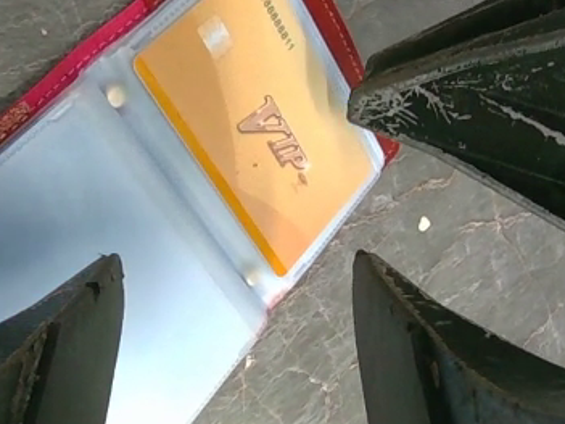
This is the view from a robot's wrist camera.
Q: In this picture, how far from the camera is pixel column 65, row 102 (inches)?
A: 5.9
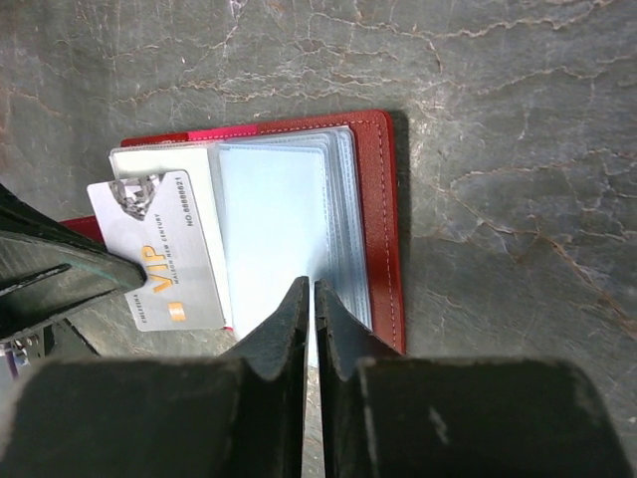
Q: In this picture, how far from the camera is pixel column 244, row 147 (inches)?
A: 6.0
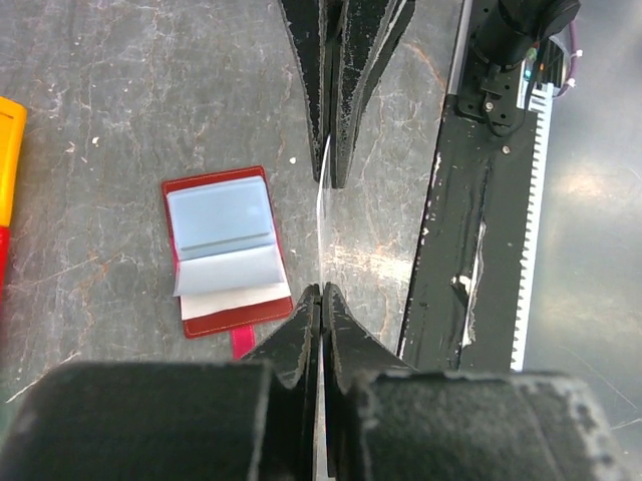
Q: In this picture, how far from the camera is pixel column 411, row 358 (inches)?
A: 15.3
